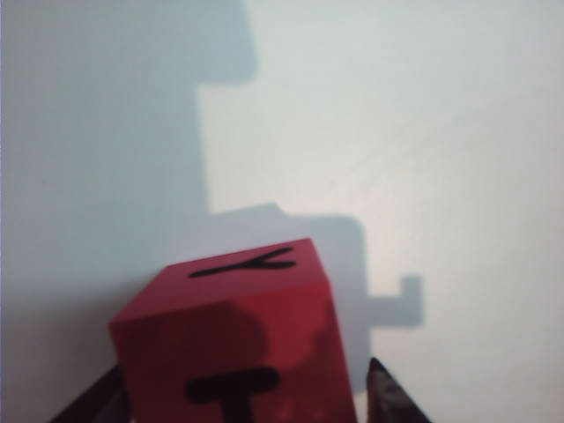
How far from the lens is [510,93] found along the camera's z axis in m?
0.135

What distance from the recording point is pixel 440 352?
146 millimetres

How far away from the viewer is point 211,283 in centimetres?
10.1

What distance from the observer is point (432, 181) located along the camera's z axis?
13.8cm

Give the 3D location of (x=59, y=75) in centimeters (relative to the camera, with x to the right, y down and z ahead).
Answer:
(-7.3, -4.4, 12.8)

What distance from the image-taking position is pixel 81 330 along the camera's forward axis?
0.140 m

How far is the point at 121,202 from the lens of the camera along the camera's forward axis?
0.134 meters

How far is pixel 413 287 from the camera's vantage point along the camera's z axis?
5.61 inches

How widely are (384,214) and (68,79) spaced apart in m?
0.113

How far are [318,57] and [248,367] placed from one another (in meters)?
0.097

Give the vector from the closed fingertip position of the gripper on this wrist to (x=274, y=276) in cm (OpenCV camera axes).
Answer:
(0.6, -2.2, 0.2)

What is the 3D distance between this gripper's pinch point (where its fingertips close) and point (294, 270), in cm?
2.6

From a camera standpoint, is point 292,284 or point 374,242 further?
point 374,242

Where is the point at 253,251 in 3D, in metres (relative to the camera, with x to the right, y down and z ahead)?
(-0.012, 0.013, 0.134)

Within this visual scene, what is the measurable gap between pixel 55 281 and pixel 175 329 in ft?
0.255

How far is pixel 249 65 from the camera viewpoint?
0.130 m

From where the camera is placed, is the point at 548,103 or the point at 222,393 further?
the point at 548,103

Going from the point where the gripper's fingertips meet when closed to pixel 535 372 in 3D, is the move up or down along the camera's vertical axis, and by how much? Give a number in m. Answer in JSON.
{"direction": "down", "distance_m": 0.021}

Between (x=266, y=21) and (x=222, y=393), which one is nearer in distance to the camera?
(x=222, y=393)

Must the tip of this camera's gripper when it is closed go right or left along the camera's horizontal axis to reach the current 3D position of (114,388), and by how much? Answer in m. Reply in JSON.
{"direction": "left", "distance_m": 0.027}

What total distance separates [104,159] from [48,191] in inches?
0.85

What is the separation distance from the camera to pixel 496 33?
0.432 feet

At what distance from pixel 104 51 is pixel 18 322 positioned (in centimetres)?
9.6

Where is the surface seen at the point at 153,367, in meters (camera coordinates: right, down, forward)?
(-0.028, 0.032, 0.084)

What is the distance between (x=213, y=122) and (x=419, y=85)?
6.9cm
